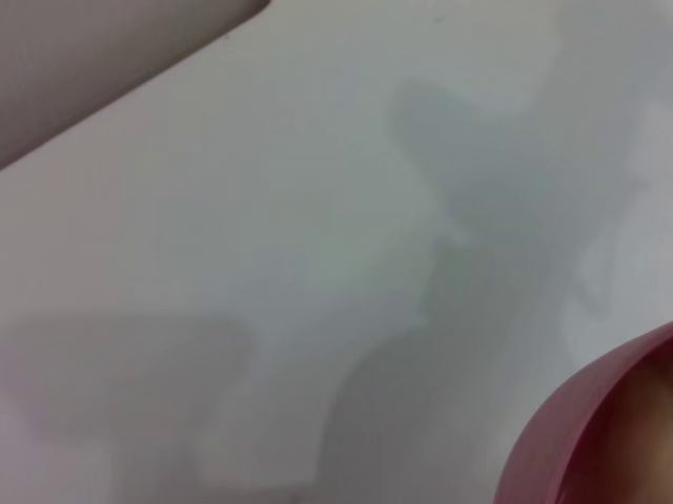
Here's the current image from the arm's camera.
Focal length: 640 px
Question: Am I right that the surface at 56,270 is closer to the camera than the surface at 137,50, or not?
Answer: Yep.

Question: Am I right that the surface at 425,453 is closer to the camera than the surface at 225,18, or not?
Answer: Yep.

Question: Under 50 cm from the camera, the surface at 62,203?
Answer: Yep.

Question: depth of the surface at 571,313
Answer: 31.2 cm.

